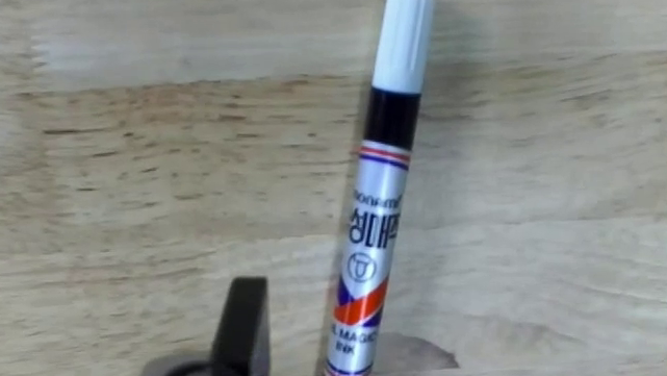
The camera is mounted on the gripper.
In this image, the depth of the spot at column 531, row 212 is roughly 0.24 m.
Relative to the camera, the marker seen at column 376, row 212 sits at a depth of 0.23 m.
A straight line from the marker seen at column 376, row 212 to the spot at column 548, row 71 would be 0.07 m long.
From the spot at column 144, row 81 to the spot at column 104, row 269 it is 0.06 m.
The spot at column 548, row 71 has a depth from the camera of 0.23 m.
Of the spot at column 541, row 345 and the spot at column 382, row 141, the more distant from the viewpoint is the spot at column 541, row 345.
